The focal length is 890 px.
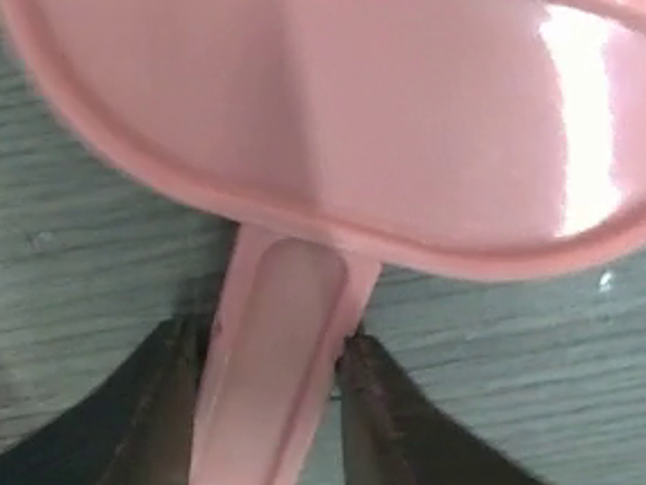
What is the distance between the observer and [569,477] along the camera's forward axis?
16.4cm

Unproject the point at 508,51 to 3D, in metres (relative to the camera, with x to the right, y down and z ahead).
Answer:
(0.025, -0.026, 0.120)

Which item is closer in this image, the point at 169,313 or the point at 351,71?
the point at 351,71

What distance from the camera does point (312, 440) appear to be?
159mm

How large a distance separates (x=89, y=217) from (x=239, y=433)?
44mm

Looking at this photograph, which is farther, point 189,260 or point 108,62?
point 189,260

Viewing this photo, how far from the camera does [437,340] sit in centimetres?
15.3

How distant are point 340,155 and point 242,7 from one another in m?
0.025

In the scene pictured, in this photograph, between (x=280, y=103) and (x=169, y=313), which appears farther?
(x=169, y=313)

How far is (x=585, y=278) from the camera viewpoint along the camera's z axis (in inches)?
5.92

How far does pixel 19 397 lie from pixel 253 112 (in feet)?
0.224

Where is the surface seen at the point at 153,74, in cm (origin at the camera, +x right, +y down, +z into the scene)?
(-2.4, -2.3, 12.3)

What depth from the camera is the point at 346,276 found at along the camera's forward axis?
0.140 m

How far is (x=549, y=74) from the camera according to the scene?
0.121m

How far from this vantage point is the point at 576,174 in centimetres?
12.7

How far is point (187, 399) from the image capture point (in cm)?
12.4

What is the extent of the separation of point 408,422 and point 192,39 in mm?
59

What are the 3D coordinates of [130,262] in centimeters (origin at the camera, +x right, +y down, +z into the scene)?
(-3.2, 0.3, 14.5)

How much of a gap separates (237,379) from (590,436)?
65mm

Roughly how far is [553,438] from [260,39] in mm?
89

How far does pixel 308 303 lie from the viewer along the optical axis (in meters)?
0.142
